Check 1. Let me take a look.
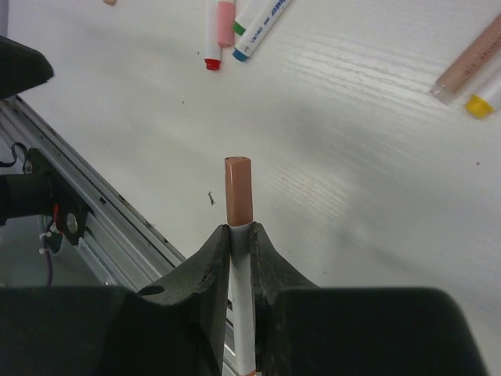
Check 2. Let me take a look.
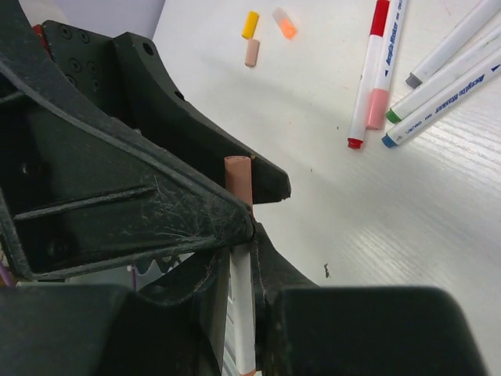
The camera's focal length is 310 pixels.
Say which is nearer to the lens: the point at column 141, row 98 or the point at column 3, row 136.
the point at column 3, row 136
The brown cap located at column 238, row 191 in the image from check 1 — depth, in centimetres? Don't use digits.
fourteen centimetres
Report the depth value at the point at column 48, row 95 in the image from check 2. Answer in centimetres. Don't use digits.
ten centimetres
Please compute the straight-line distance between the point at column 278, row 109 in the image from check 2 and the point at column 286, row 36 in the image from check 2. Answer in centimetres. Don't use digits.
eight centimetres
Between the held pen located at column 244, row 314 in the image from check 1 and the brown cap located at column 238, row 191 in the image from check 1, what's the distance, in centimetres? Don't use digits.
nine centimetres
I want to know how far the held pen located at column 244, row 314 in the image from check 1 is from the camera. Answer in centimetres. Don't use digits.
four centimetres
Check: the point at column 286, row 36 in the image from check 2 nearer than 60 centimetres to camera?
yes
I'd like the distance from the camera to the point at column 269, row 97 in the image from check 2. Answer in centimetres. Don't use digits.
thirty-five centimetres
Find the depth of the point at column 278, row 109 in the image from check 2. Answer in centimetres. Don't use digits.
thirty-three centimetres
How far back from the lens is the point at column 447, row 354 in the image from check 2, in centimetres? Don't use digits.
three centimetres
